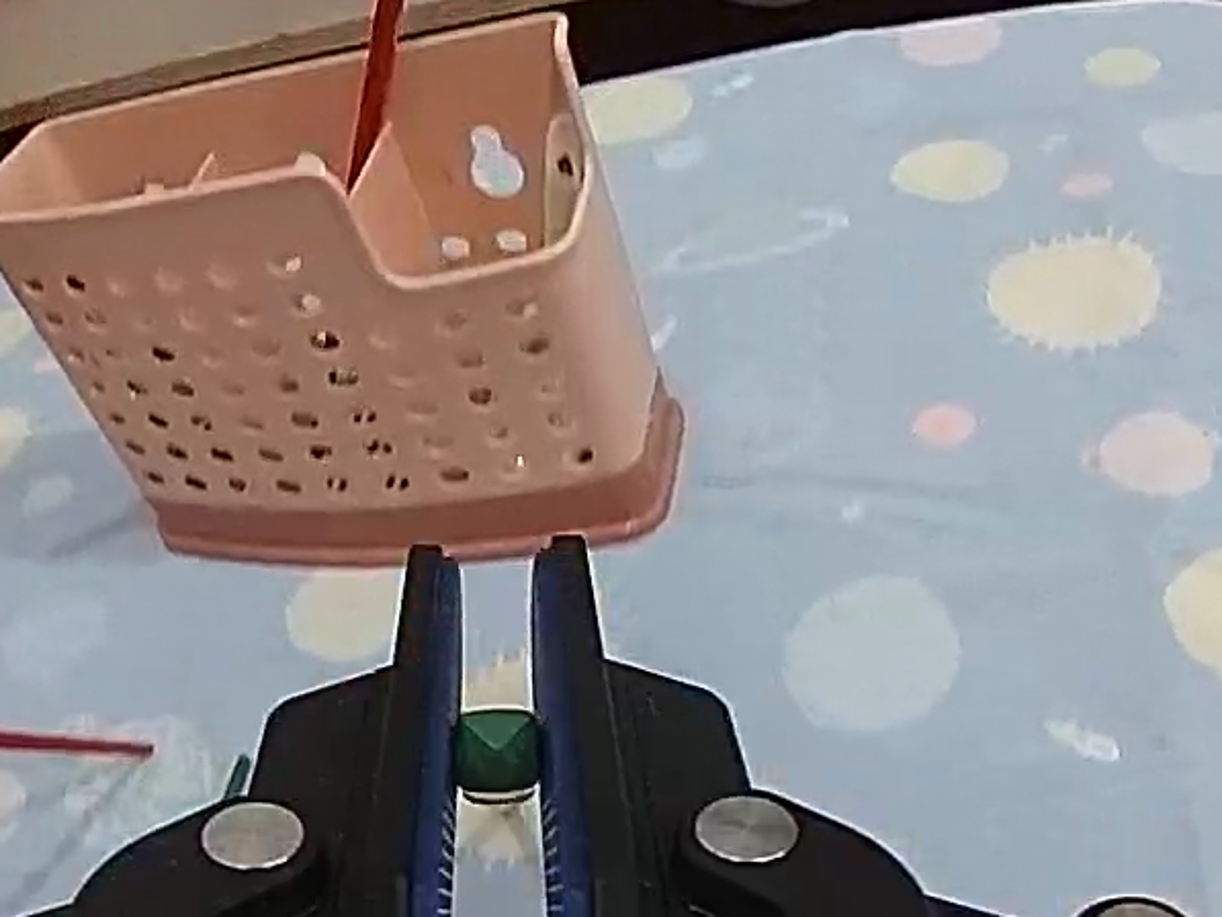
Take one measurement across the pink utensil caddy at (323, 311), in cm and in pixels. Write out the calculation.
Real span ≈ 15.8 cm
Opposite edges: (271, 69), (378, 559)
Span in pixels = √((378 - 271)² + (559 - 69)²) = 502 px
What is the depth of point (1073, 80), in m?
0.503
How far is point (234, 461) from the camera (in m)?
0.395
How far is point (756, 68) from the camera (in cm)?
58.9
